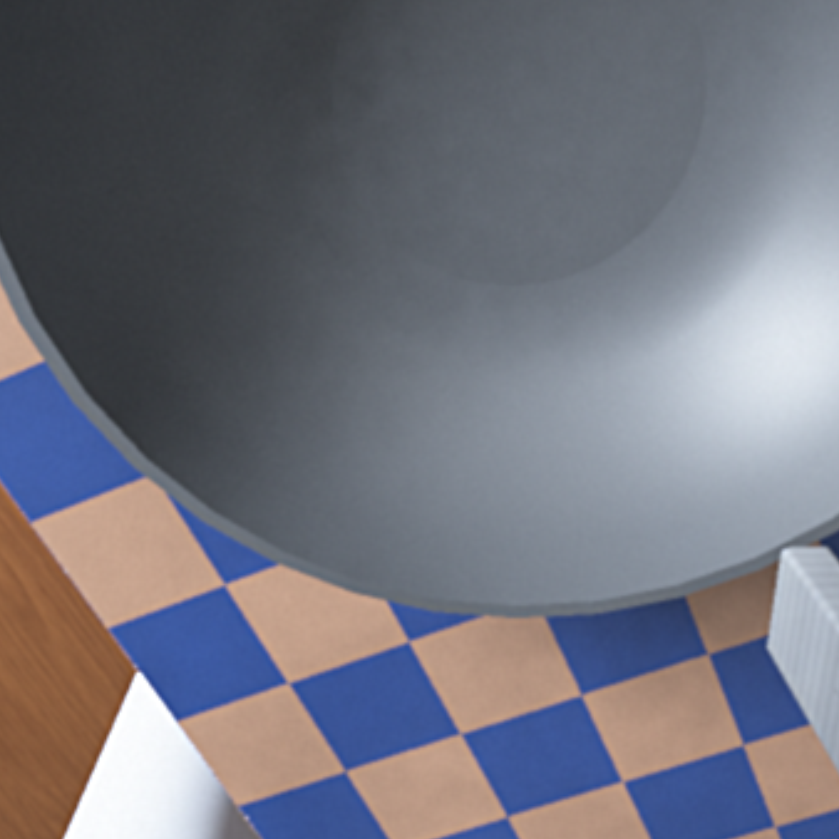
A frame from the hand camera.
vertical offset of the bowl near (x=549, y=122) from the tool axis in the end effector's frame in meters?
Viewed through the wrist-mounted camera, the bowl near (x=549, y=122) is displaced vertically from the gripper's boresight by 0.056 m up.

Project the fingertip-to-bowl near (x=549, y=122) vector onto the approach axis: how long is it in meters?
Moving straight along its axis, the tool tip reaches the level of the bowl near (x=549, y=122) after 0.080 m.

Side offset from my fingertips to the bowl near (x=549, y=122) in meters?
Measured sideways from the fingers, the position of the bowl near (x=549, y=122) is 0.034 m right.

What's the camera's distance to point (x=649, y=110) in meters?
The z-distance from the camera to point (x=649, y=110) is 0.163 m.

Point (x=649, y=110), left or right of the fingertips, and how much in meters?
Centering the tool tip on point (x=649, y=110) calls for a sideways translation of 0.054 m right.

From the wrist camera's point of view, how high or low is point (x=649, y=110) relative to the gripper's aim in meters?
Relative to where the jaws point in the wrist view, point (x=649, y=110) is 0.058 m up.

